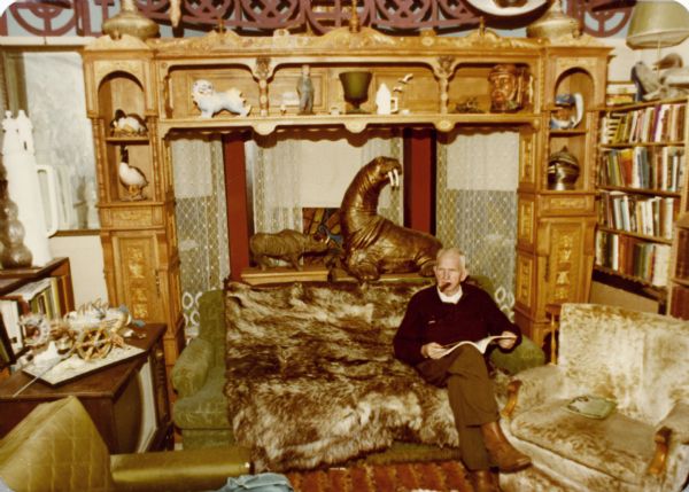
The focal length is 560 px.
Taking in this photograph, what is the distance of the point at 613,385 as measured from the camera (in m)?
2.81

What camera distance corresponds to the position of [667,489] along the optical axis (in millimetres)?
2223

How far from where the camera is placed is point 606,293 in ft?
13.9

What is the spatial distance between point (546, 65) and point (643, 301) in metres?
1.76

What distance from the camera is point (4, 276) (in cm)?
288

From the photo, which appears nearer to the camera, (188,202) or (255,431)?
(255,431)

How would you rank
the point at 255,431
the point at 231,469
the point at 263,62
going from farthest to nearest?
the point at 263,62, the point at 255,431, the point at 231,469

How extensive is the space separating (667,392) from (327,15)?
118 inches

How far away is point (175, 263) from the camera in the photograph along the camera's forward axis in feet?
12.5

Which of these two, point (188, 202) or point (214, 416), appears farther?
point (188, 202)

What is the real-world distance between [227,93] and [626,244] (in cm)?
291

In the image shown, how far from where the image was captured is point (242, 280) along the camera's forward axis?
12.7ft

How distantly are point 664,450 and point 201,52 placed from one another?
3.26 m

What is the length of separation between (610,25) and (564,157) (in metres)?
1.13

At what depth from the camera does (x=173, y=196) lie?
3.90 meters

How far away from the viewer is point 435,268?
3197 mm

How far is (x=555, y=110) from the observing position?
398 cm

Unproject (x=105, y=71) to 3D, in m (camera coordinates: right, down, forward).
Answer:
(-1.47, -1.07, 3.43)

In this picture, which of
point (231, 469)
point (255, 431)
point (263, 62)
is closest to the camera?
point (231, 469)

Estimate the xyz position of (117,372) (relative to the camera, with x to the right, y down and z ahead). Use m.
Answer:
(-1.06, 0.59, 2.61)

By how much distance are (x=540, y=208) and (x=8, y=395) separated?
3.25 metres

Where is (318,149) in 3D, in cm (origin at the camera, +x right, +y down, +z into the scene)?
(-19, -71, 412)

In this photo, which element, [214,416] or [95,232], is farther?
[95,232]
